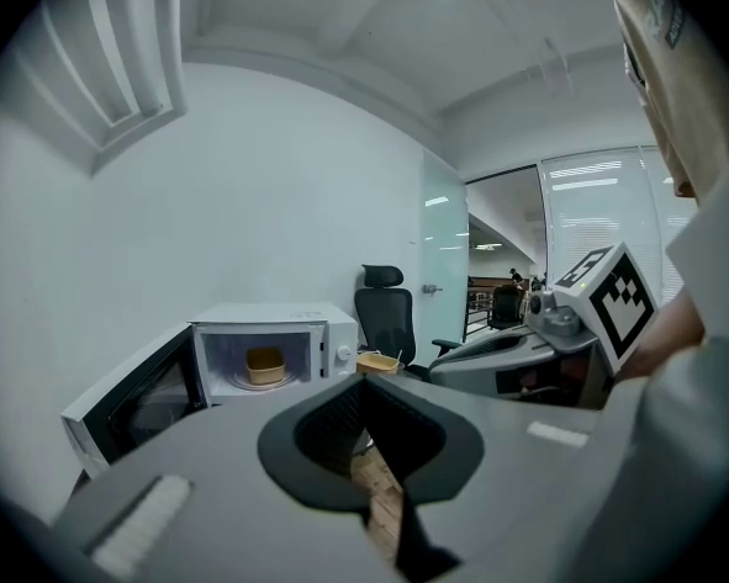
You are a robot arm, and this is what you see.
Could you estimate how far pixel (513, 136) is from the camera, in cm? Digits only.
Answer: 138.2
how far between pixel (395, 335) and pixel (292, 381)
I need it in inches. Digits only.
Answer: 32.9
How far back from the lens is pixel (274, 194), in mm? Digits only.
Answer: 912
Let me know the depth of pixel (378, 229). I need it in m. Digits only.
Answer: 1.338
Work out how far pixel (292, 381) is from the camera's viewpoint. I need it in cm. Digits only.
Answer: 51.5
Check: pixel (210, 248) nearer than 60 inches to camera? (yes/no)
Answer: Yes
